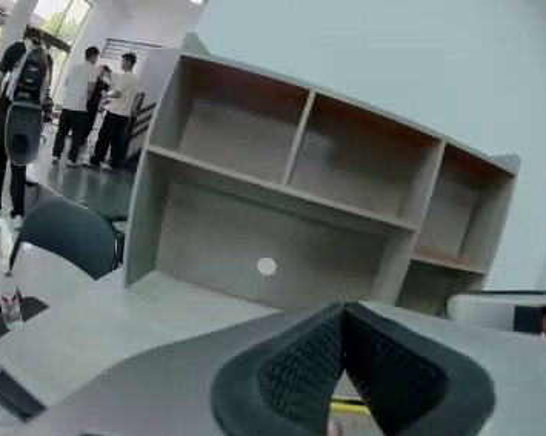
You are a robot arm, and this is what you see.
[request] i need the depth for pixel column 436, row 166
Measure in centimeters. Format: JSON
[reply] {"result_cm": 41}
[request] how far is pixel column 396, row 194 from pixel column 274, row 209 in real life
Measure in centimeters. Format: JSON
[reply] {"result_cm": 33}
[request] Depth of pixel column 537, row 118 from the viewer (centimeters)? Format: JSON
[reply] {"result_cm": 43}
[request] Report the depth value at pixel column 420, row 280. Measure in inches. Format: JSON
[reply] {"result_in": 23}
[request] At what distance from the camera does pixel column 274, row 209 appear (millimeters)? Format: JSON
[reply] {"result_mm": 613}
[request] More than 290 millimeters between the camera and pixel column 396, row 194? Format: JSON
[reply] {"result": true}
